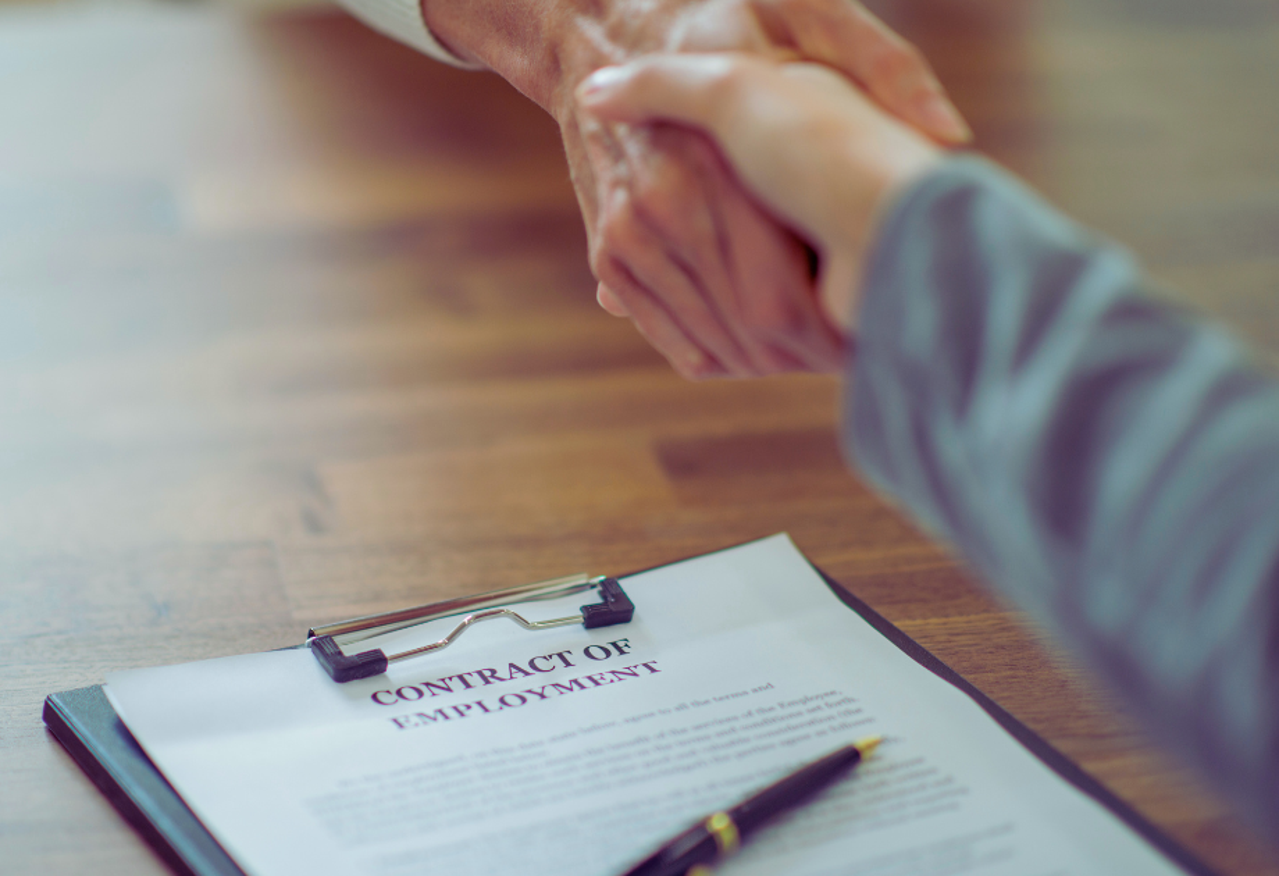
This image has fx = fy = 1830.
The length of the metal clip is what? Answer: Somewhere around 98 millimetres.
